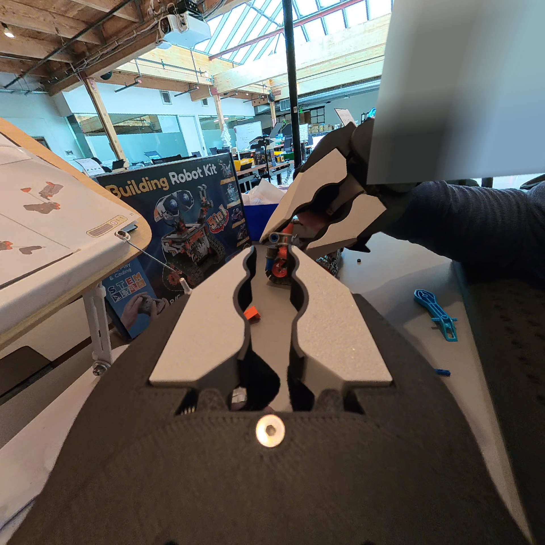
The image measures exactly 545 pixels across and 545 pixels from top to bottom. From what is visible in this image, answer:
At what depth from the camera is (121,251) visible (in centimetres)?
21.9

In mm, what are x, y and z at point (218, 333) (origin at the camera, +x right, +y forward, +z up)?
(-18, 77, -21)

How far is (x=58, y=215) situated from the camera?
20.0 centimetres

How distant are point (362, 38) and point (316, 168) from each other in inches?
265.65

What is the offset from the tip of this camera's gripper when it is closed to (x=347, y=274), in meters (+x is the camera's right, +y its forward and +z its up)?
(0.141, 0.281, -0.019)

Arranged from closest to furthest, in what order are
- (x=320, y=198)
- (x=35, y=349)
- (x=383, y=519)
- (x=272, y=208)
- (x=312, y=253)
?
1. (x=383, y=519)
2. (x=312, y=253)
3. (x=320, y=198)
4. (x=35, y=349)
5. (x=272, y=208)

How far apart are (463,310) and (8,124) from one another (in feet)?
1.939

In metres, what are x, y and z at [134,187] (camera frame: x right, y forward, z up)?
(-0.194, 0.322, 0.120)

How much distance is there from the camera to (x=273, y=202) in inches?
22.52

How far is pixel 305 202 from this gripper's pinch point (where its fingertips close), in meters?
0.054

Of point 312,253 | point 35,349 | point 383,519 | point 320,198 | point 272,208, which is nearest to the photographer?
point 383,519

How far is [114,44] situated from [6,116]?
294.1 centimetres

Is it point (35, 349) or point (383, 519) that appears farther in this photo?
point (35, 349)

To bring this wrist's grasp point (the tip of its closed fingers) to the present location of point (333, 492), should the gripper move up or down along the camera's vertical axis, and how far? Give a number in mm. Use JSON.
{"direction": "down", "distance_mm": 55}

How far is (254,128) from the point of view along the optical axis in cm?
473.9

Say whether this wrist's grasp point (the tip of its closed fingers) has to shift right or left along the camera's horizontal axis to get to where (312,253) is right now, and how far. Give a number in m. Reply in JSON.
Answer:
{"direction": "right", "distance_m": 0.031}

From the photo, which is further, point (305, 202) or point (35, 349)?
point (35, 349)

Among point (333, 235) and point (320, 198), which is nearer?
point (333, 235)

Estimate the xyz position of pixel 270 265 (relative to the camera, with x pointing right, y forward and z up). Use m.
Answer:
(-0.002, 0.241, 0.008)

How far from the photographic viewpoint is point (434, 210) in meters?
0.288

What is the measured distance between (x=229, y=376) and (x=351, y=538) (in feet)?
0.141

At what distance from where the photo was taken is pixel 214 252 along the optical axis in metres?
0.458

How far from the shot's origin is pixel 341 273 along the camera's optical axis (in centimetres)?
44.1

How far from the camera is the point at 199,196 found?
41.0cm

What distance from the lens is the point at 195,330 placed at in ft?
0.255

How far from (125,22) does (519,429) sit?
6.394 metres

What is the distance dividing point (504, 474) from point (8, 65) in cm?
803.1
